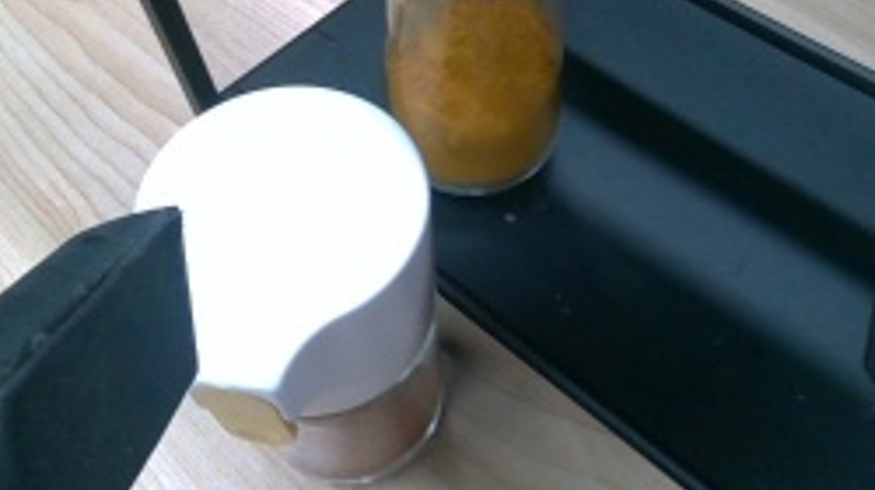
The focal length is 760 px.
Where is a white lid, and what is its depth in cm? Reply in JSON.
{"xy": [292, 180], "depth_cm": 15.5}
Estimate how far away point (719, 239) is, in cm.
28.2
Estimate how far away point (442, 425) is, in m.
0.256
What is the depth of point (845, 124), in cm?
31.2
